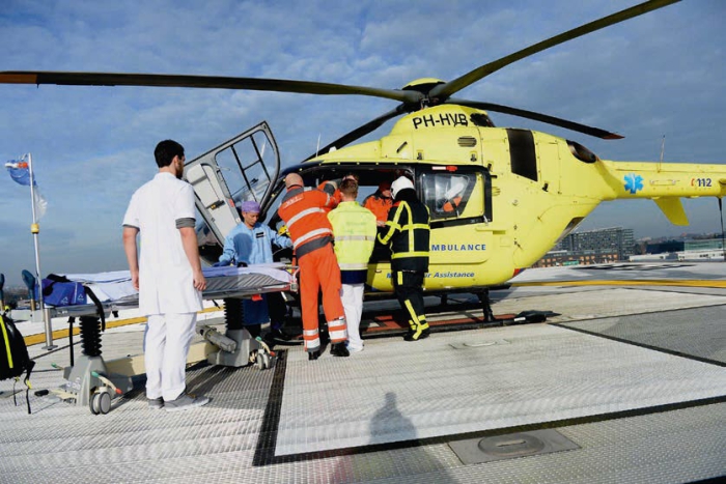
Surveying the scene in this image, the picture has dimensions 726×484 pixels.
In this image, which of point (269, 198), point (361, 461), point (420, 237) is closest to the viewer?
point (361, 461)

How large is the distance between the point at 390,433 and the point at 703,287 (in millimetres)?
7735

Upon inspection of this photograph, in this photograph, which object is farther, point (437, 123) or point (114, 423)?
point (437, 123)

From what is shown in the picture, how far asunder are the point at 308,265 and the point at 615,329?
3.19 metres

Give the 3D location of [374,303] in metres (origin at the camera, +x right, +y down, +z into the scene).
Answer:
(0.23, 1.17, 8.23)

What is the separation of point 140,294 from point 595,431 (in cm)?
280

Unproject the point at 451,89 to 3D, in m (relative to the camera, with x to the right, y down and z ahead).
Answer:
(1.22, -2.09, 5.88)

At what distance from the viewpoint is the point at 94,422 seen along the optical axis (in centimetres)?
271

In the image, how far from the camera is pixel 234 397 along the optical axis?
9.88 feet

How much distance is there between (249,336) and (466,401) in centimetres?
213

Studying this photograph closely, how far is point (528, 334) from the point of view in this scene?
4.46 meters

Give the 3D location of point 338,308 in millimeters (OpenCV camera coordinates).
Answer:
(-230, 626, 4039)

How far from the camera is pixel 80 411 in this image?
2.95 m

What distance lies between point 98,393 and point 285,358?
5.36ft

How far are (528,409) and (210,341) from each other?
105 inches

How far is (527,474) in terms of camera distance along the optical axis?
1.76 m

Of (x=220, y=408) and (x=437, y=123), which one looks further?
(x=437, y=123)

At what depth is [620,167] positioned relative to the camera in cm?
623

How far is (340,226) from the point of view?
14.1ft

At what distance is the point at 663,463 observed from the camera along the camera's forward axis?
1775 mm

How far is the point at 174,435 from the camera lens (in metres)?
2.40

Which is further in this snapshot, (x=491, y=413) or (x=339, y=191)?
(x=339, y=191)

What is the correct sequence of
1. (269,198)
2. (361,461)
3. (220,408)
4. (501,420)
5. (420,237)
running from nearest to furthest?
1. (361,461)
2. (501,420)
3. (220,408)
4. (420,237)
5. (269,198)
